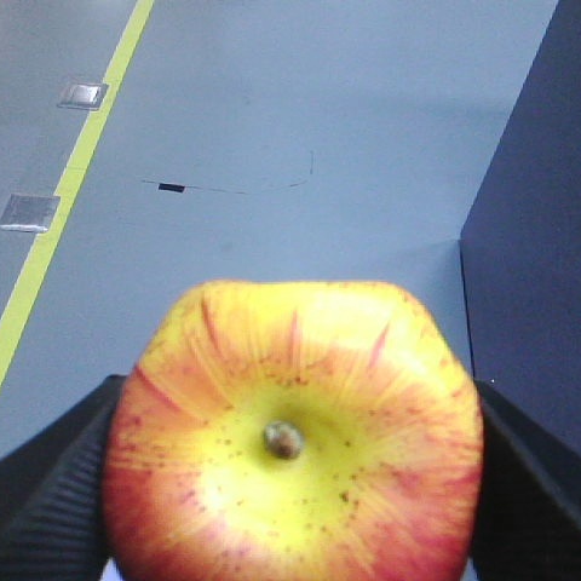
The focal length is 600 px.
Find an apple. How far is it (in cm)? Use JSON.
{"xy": [295, 436], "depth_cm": 10.2}
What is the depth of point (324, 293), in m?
0.108
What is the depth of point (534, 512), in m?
0.090
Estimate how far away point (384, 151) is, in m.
1.620
